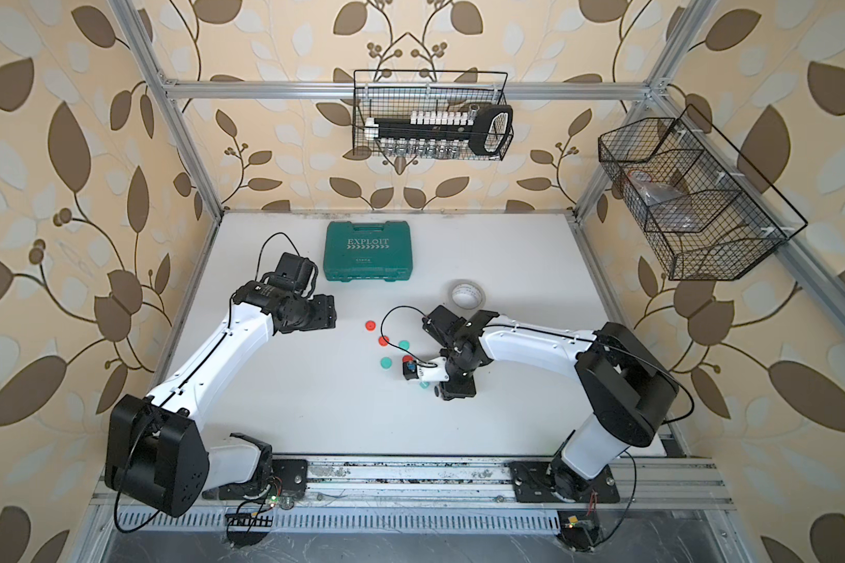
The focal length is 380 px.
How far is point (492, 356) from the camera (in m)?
0.63
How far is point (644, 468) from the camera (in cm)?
78.2
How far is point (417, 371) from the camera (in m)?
0.78
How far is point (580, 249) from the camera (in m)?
1.14
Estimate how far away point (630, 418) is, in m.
0.45
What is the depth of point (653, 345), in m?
0.95
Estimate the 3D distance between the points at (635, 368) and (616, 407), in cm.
7.6
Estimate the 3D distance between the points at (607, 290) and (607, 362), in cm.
72.6
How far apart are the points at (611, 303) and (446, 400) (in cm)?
58.4
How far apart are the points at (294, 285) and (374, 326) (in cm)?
38.3
